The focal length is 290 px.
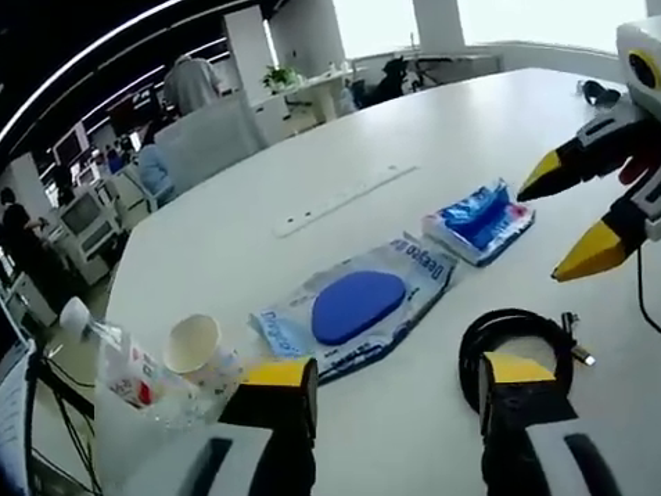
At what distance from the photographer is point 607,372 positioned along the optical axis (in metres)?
0.15

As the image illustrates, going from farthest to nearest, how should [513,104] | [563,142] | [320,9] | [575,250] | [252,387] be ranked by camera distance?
1. [320,9]
2. [513,104]
3. [563,142]
4. [575,250]
5. [252,387]

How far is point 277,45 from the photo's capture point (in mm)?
5370

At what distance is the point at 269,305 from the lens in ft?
1.21

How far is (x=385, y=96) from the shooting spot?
92.44 inches

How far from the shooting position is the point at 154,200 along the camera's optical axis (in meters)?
1.98

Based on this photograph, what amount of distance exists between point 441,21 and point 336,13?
209.7 cm

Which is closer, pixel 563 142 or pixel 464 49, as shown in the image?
pixel 563 142

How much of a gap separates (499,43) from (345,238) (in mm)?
2552

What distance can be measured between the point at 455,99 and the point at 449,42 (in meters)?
2.02

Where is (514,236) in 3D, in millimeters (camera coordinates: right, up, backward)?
(226, 13, -311)

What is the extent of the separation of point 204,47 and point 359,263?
20.997 ft

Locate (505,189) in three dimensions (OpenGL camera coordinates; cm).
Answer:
(23.5, 8.0, -34.1)

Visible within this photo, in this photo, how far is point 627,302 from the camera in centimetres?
18.1

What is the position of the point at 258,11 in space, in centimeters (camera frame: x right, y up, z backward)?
(-164.8, 437.7, -412.9)

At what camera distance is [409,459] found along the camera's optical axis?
17.9 cm

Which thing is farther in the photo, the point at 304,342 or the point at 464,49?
the point at 464,49

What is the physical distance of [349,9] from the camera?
3099 mm

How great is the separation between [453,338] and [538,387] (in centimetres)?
19.3

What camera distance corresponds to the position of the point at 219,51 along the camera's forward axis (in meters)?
4.69

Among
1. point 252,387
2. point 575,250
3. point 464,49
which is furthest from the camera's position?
point 464,49

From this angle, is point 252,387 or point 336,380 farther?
point 336,380

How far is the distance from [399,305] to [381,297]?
2.1cm
